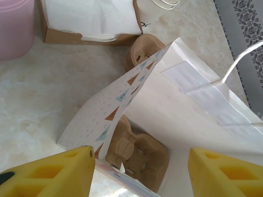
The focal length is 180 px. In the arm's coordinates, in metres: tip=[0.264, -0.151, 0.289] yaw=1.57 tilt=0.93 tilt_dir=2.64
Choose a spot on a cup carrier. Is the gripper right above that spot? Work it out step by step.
Cup carrier: pixel (139, 155)
Going straight down, the gripper lands at: (58, 150)
Gap right in the image ~ 0.166 m
Gap up in the image ~ -0.008 m
Image right, in the arm's axes = (cos(yaw), sin(yaw)) = (cos(1.57), sin(1.57)) = (0.001, 1.000)
Image up, in the arm's axes = (-sin(yaw), cos(yaw)) = (-1.000, 0.001)
Move = gap right * image right + gap up * image up = 0.166 * (0.001, 1.000) + (-0.008) * (-1.000, 0.001) = (0.008, 0.166) m
Goal = tip + move = (0.264, -0.151) + (0.008, 0.166) = (0.272, 0.015) m
Distance to move = sqrt(0.008**2 + 0.166**2) = 0.166 m
Lined up (within 0.02 m)? 0.166 >= 0.02, so no
